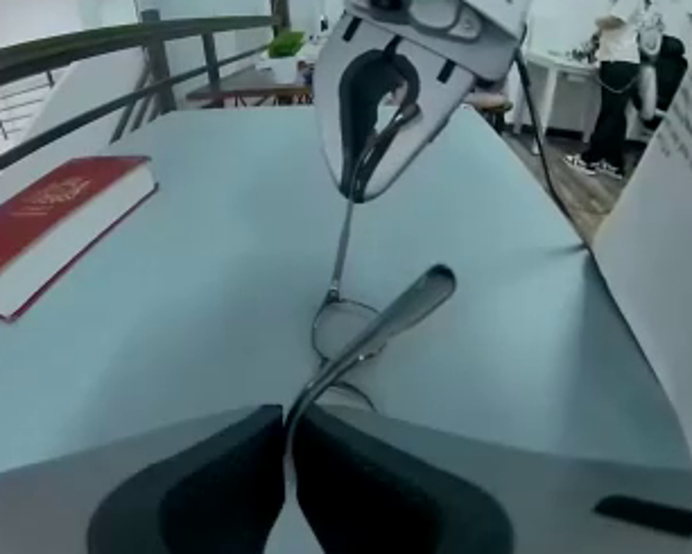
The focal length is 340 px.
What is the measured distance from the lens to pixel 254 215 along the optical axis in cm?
37.6

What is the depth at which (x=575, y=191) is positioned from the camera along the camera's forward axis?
7.121ft

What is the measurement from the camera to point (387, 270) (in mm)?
309

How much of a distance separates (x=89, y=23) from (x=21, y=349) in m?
4.924

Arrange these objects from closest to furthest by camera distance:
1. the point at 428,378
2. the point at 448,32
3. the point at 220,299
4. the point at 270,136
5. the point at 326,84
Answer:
the point at 448,32 < the point at 326,84 < the point at 428,378 < the point at 220,299 < the point at 270,136

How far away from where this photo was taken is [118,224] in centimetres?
35.9

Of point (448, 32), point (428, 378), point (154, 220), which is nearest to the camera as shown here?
point (448, 32)

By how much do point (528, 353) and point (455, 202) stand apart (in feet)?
0.720

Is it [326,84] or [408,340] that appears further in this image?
[408,340]

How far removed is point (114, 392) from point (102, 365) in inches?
1.17

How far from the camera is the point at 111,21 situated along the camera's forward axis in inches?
126.95

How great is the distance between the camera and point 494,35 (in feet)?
0.499

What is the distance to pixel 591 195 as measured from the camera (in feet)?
6.974

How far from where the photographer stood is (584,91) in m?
2.787

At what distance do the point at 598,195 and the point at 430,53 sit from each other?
2653mm

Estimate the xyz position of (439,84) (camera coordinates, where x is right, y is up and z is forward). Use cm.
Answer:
(5.6, 10.6, 17.4)

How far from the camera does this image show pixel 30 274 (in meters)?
0.250

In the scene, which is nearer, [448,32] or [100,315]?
[448,32]

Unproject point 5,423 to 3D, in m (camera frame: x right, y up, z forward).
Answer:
(-0.233, -0.113, 0.161)

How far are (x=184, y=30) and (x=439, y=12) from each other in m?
1.480

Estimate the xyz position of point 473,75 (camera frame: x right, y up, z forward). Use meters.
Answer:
(0.073, 0.108, 0.166)

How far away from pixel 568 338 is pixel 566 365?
0.028 metres
